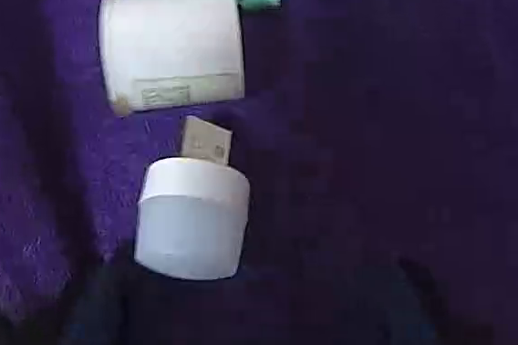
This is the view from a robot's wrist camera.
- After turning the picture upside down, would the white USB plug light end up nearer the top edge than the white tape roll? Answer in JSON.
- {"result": "yes"}
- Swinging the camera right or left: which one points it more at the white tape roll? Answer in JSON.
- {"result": "left"}
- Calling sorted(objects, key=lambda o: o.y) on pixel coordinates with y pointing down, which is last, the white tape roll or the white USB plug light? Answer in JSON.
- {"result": "the white USB plug light"}
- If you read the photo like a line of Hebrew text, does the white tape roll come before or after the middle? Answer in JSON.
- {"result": "after"}
